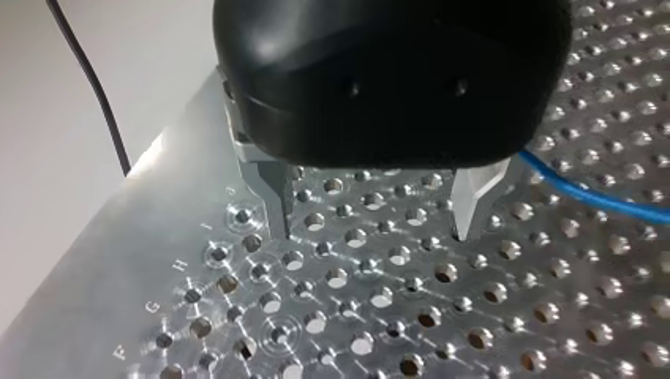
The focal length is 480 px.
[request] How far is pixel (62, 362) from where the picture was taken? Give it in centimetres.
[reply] 18.6 centimetres
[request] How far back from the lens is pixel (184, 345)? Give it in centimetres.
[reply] 18.7 centimetres
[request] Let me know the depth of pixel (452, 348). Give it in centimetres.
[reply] 18.2 centimetres
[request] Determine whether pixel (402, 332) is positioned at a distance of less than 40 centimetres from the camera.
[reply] Yes
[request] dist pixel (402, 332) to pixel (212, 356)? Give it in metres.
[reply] 0.073 metres
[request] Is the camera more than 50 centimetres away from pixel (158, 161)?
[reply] No
